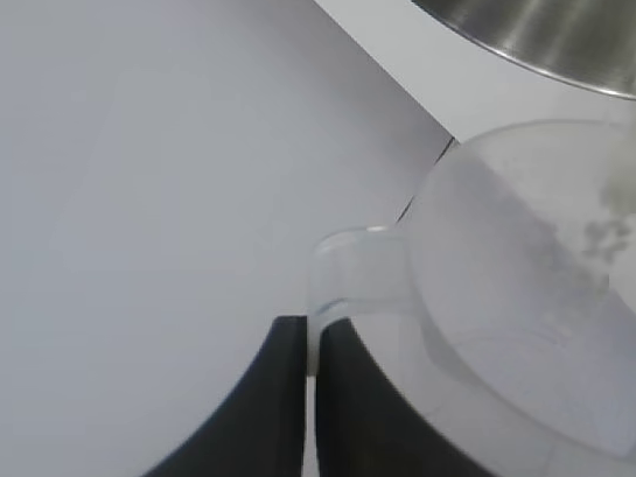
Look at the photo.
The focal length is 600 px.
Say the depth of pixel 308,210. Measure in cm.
I'd say 51.8 centimetres.
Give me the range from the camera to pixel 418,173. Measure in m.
0.565 metres, roughly.
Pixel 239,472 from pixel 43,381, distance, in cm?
approx 41.3 centimetres
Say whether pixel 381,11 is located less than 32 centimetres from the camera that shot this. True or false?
False
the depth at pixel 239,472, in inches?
Approximately 2.7 inches.
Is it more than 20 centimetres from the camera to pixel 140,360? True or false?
True
